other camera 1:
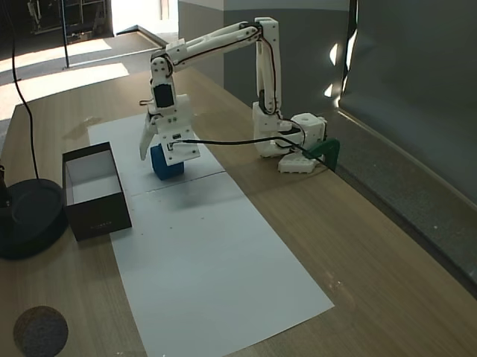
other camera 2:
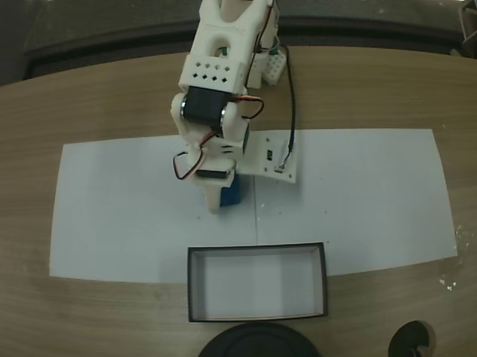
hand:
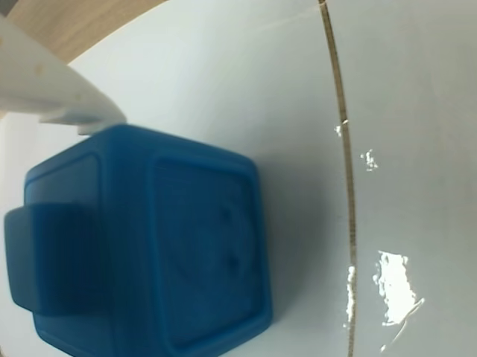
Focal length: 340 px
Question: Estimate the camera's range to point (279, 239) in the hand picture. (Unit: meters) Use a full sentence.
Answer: From where the picture was taken, point (279, 239) in the hand picture is about 0.245 m away.

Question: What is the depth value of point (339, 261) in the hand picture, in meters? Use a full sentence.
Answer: The distance between the camera and point (339, 261) in the hand picture comes out to 0.219 m.

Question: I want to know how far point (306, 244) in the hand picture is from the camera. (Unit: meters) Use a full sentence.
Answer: The range from the camera to point (306, 244) in the hand picture is 0.234 m.

